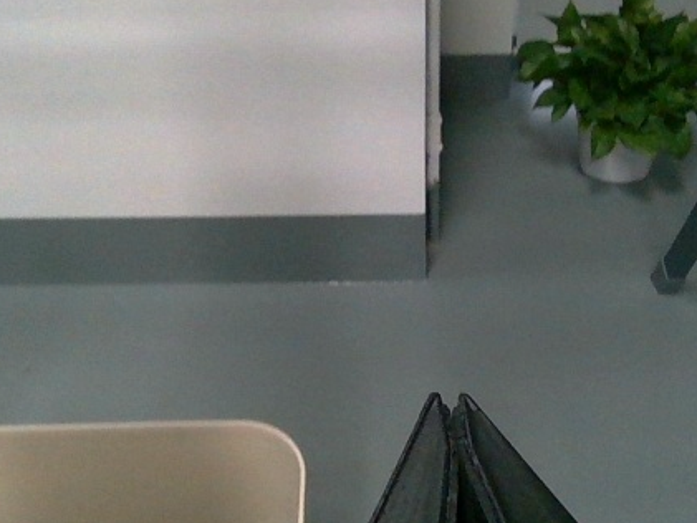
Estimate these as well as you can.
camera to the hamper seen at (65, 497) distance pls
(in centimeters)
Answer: roughly 49.6 centimeters
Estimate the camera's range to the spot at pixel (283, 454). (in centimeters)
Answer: roughly 45.1 centimeters
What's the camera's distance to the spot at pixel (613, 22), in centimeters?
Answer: roughly 123.4 centimeters
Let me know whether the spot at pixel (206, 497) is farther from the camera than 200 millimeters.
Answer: yep
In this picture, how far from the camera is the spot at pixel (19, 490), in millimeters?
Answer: roughly 491 millimeters
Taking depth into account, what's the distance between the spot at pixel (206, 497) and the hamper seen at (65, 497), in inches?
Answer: roughly 4.1 inches
